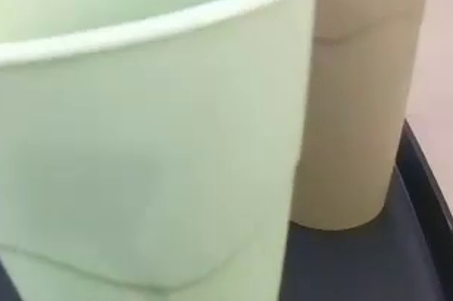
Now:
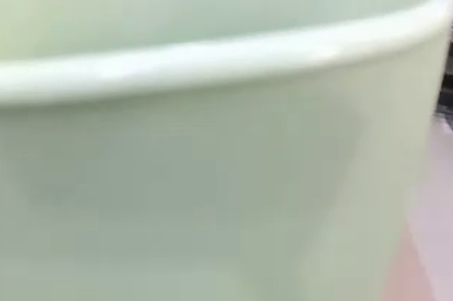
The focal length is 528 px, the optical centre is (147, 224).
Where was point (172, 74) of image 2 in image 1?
moved
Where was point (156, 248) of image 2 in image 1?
out of view
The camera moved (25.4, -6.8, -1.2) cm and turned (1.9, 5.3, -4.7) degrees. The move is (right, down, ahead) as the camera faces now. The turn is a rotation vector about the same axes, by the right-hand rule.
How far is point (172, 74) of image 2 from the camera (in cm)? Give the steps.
Match in image 1: it moved, so can't triangulate
Depth by eye ≈ 4.1 cm
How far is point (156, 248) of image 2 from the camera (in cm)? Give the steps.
Match in image 1: out of view, so can't triangulate
Depth by eye ≈ 5.0 cm
